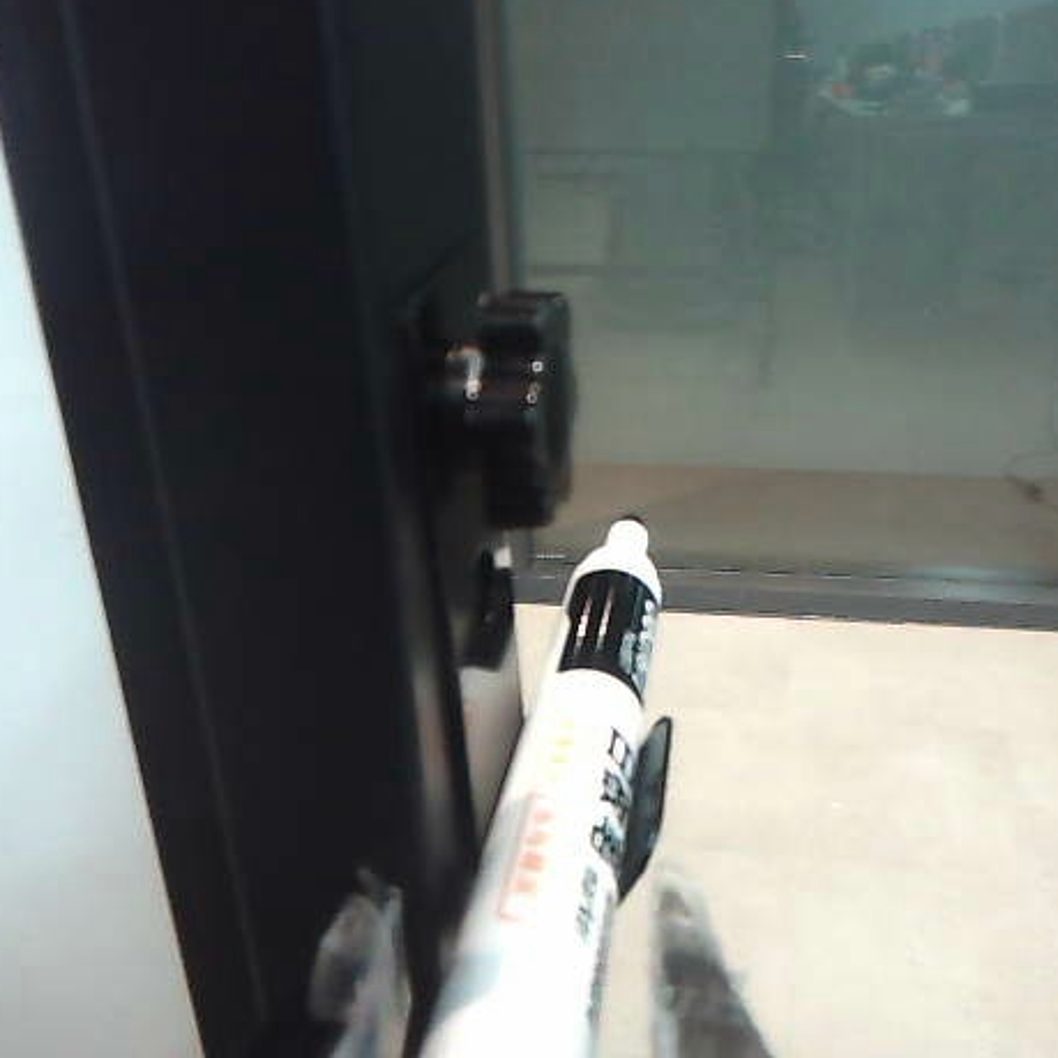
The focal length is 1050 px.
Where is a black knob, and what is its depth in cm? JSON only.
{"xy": [510, 379], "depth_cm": 8.6}
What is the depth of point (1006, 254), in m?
1.64
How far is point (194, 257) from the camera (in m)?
0.07
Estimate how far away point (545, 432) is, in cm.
8.8
